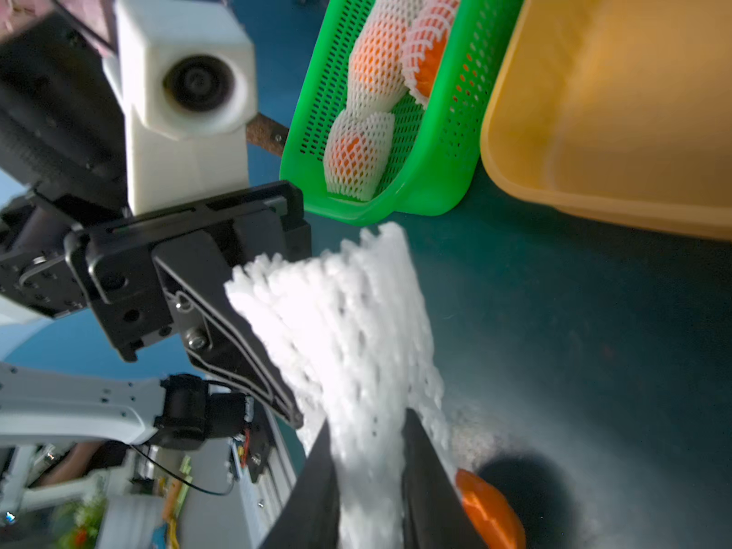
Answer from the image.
Query: The surface at x=559, y=35 is how far from the camera? No need to be exact.
Result: 21 centimetres
Query: How far into the scene is the surface at x=252, y=421, counting from the camera? No need to be exact.
Result: 50 centimetres
Query: How much distance lies between the surface at x=532, y=295 and the surface at x=559, y=35, point to point? No need to be exact.
Result: 17 centimetres
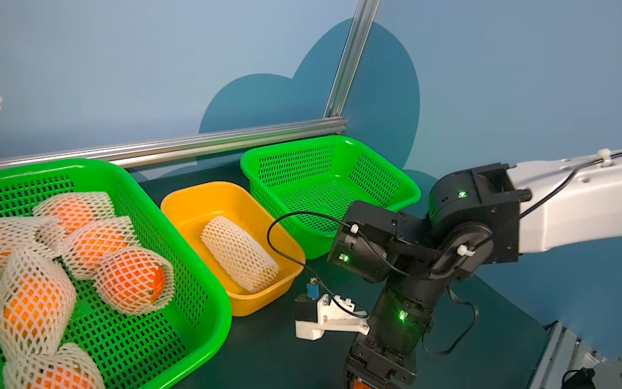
Query: The surface at x=490, y=336 is how far from the camera? No need to be exact.
Result: 55 centimetres
Query: How far into the scene is the surface at x=419, y=303, counting from the camera? No need to be exact.
Result: 29 centimetres
Query: How much distance lies between the surface at x=549, y=130 and the surface at x=129, y=18, point to point? No need to be exact.
Result: 74 centimetres
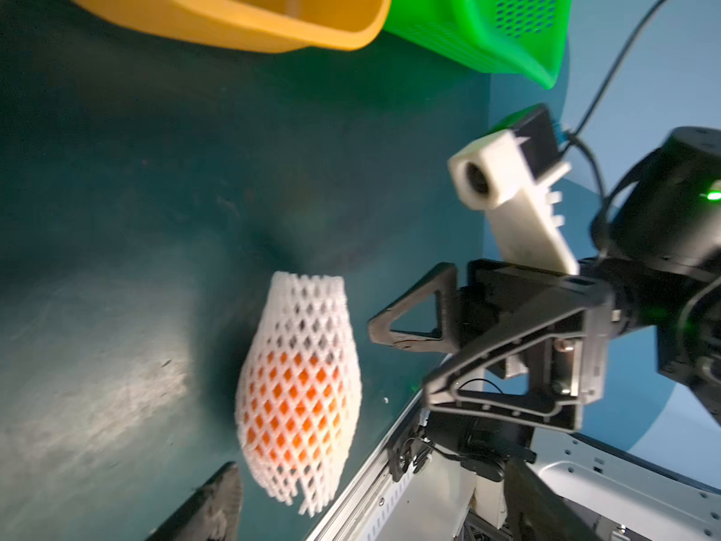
Query: The surface at x=661, y=303 is how far from the camera? No need to be exact.
Result: 18 centimetres
Query: How far into the scene is the surface at x=105, y=232, counting from the camera? No need to be exact.
Result: 14 centimetres
Query: How much distance lies between the surface at x=105, y=232 and the surface at x=270, y=471, point to point? No need to be exact.
Result: 14 centimetres
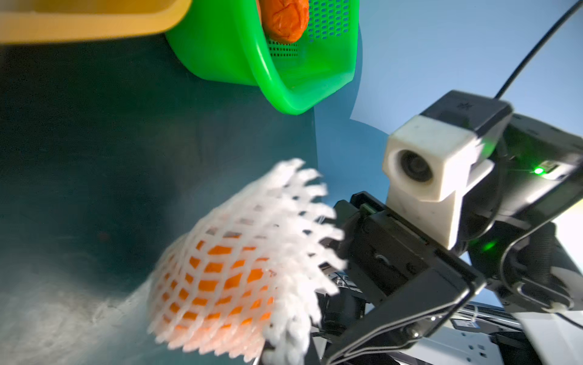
Query: The surface at x=142, y=291 is how far from the camera? No need to be exact.
Result: 15 centimetres
Query: How far into the scene is the surface at x=396, y=20, counting from the camera? No need to be exact.
Result: 38 centimetres
Query: How much distance lies between the surface at x=97, y=76 and the surface at x=142, y=291, point to point? No need to be exact.
Result: 14 centimetres
